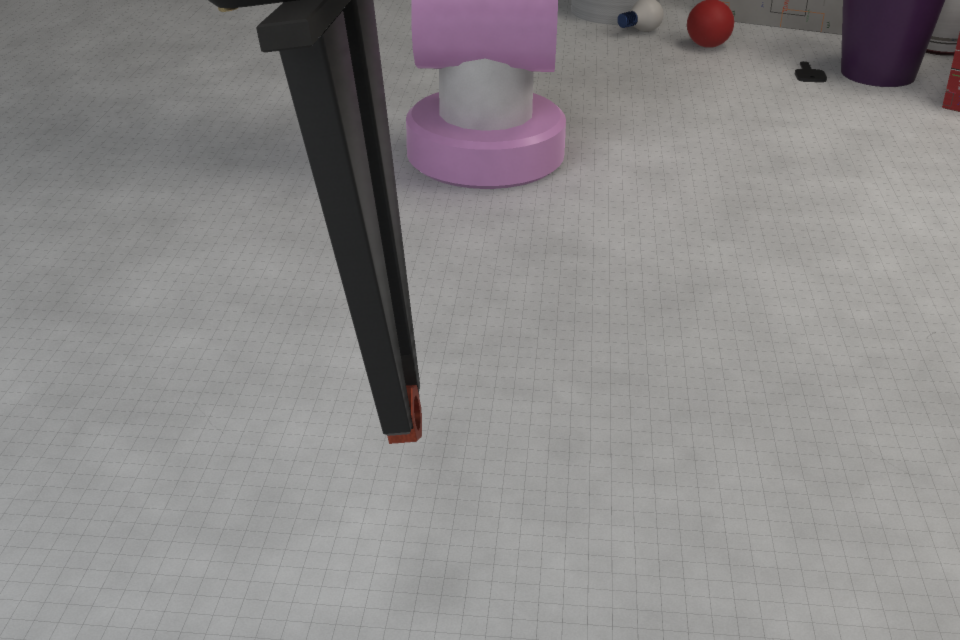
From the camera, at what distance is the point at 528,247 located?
2.372 ft

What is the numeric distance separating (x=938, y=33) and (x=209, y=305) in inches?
28.55

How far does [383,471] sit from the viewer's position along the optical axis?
1.751 feet

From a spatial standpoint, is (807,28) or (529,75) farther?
(807,28)

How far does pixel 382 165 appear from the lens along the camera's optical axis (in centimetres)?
32.0

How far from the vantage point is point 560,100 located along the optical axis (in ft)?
3.09

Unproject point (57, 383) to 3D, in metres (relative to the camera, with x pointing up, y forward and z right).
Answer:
(-0.033, 0.592, -0.218)

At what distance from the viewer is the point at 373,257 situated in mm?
295

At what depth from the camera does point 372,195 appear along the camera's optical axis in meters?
0.30

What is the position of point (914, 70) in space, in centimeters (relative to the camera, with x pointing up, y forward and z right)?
(21.2, 97.3, 36.9)

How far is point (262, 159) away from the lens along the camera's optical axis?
834 millimetres

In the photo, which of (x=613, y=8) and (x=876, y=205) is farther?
(x=613, y=8)

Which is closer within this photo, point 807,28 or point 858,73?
point 858,73

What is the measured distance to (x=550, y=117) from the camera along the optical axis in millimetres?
816

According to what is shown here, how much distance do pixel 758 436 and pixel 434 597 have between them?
7.43 inches

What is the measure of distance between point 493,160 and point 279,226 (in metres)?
0.15

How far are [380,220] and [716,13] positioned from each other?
78.2 centimetres
